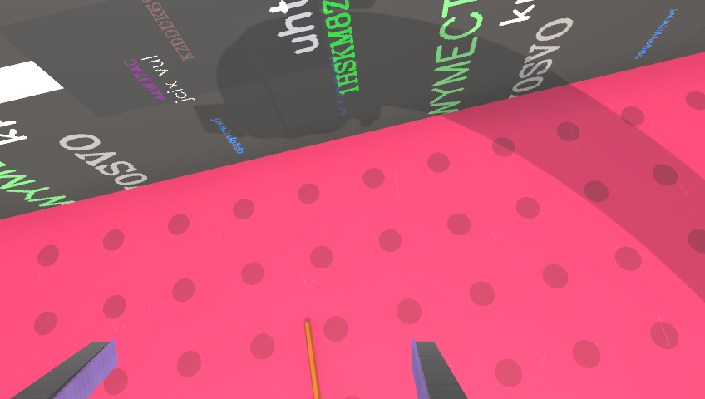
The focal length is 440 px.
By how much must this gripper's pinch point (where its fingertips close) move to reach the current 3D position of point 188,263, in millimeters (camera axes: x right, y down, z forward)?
(-107, 8, 227)

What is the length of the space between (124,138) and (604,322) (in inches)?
14.41

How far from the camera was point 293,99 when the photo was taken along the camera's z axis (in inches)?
12.34

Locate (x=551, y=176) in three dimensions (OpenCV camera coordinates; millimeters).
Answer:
(160, -18, 350)

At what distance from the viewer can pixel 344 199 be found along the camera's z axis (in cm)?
35.8

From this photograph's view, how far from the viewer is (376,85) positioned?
0.320 metres

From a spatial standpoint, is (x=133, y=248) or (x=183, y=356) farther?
(x=133, y=248)

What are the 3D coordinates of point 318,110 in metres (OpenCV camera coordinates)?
(-0.026, -0.068, 0.333)

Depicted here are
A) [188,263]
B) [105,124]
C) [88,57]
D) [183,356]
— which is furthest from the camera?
[188,263]

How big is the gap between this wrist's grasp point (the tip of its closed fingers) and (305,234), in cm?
22.8

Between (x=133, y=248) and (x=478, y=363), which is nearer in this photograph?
(x=478, y=363)

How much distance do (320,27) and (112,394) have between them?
0.971 ft

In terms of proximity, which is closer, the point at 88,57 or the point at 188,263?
the point at 88,57

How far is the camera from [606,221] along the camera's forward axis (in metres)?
0.334

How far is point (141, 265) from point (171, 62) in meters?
0.177

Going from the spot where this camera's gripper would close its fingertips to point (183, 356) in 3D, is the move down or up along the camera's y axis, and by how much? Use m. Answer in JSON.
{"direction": "down", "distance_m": 0.074}

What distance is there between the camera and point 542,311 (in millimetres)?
314

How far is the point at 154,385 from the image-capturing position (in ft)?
1.043

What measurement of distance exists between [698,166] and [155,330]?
1.451 ft

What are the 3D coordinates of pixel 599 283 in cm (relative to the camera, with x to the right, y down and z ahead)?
(18.1, 6.1, 31.8)

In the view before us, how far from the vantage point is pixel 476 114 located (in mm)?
376

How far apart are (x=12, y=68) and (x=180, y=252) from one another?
170 millimetres

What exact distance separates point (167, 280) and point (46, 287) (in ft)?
0.330

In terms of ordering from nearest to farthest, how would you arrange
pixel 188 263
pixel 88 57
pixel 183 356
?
pixel 88 57, pixel 183 356, pixel 188 263

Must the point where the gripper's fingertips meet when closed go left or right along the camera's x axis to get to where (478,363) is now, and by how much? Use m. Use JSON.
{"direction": "right", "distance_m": 0.113}

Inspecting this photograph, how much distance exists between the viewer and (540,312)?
12.36 inches

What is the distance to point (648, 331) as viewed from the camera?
0.996 ft
